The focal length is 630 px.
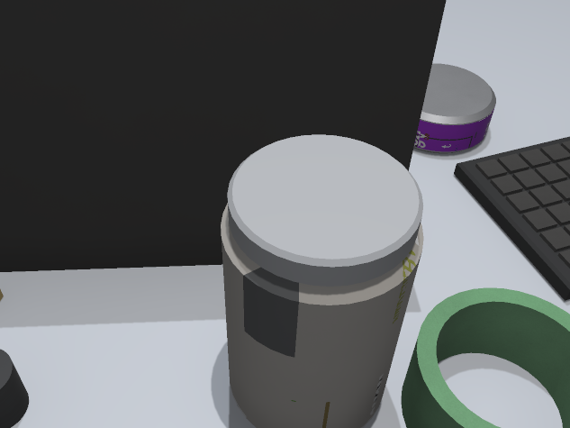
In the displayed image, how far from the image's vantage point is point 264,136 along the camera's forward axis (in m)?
0.347

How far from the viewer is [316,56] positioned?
1.035 ft

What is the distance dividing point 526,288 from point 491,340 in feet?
0.211

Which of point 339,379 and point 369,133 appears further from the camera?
point 369,133

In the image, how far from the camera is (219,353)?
36.5 centimetres

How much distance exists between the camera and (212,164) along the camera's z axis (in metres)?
0.357

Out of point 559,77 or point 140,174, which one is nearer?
point 140,174

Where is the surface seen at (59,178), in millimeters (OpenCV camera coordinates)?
(-128, -20, 355)

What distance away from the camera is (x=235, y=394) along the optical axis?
0.330 m

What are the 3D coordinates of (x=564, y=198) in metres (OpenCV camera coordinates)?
(0.195, -0.011, 0.450)

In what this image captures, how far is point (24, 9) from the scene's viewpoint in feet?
0.940

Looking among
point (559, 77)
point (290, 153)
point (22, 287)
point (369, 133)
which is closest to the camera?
point (290, 153)

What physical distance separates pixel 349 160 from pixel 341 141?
0.044ft

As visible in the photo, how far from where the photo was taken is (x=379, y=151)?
0.277 meters

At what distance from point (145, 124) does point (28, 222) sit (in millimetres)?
104

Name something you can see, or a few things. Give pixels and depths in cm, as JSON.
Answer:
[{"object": "can", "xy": [454, 111], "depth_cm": 48.9}, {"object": "jar", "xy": [317, 283], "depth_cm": 23.7}]

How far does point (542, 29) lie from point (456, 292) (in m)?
0.382

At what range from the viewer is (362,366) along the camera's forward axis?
0.278 metres
